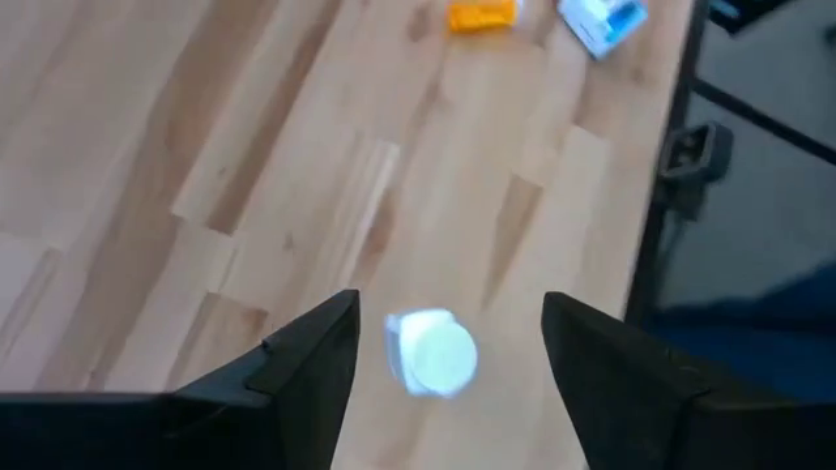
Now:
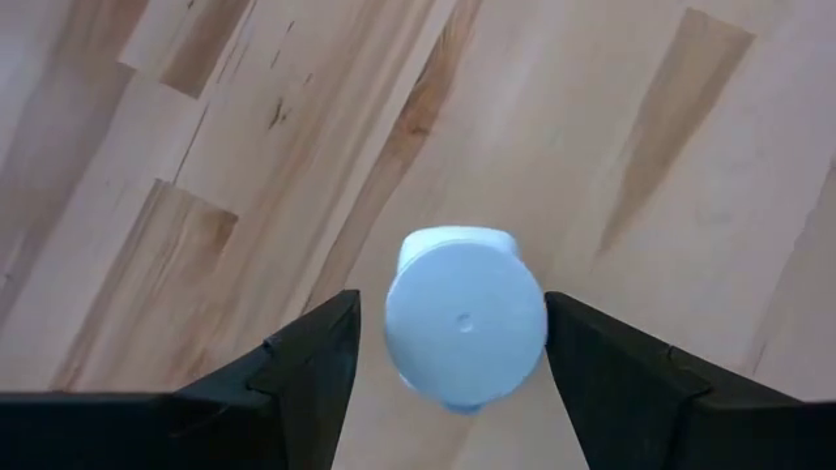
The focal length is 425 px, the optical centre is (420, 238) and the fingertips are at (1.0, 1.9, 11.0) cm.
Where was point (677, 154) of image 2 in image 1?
[516, 249]
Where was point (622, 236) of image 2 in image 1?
[494, 297]
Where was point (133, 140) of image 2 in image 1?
[186, 267]
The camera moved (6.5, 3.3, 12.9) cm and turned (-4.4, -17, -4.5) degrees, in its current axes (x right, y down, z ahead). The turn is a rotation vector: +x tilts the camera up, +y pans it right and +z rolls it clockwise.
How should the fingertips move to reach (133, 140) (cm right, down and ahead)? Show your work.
In image 1: (186, 267)
Lens distortion: small
With the camera's turn undone = (186, 267) rotated by (4.4, 17, 4.5) degrees = (331, 221)
Shift in x = 331 − 133 = 198 px
Pixels from centre = 331 − 420 = -89 px
Depth = (focal length × move right − pixels from centre × move ahead) / shift = (425 × 6.5 − (-89) × 12.9) / 198 = (2762.5 − (-1148.1)) / 198 = 3910.6 / 198 = 19.8 cm
Right of the camera ≈ -13.6 cm
Down from the camera ≈ -4.6 cm
From the fingertips = (right, down, depth) − fingertips = (-13.6, -4.6, 19.8) − (1.0, 1.9, 11.0) = (-14.6, -6.5, 8.8) cm
Between the fingers? no
